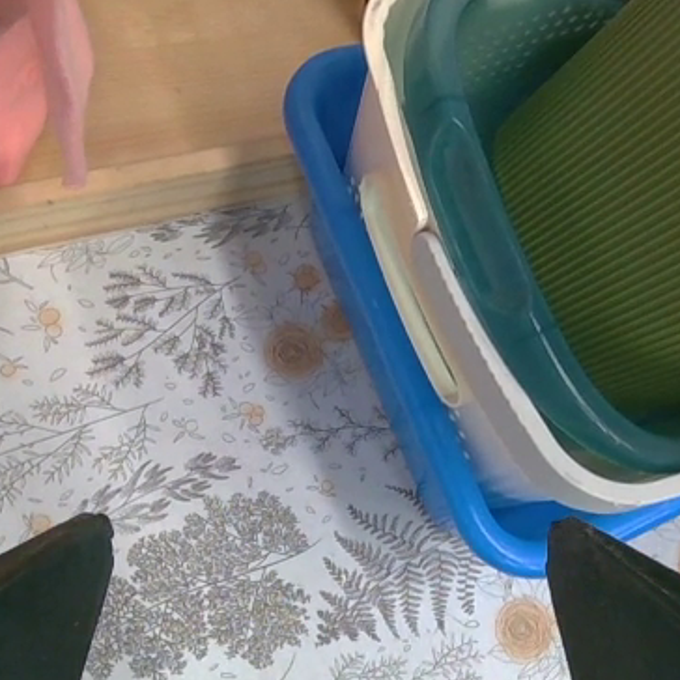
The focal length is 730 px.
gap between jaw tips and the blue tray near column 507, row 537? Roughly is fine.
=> 9 inches
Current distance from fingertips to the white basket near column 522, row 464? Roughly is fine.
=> 7 inches
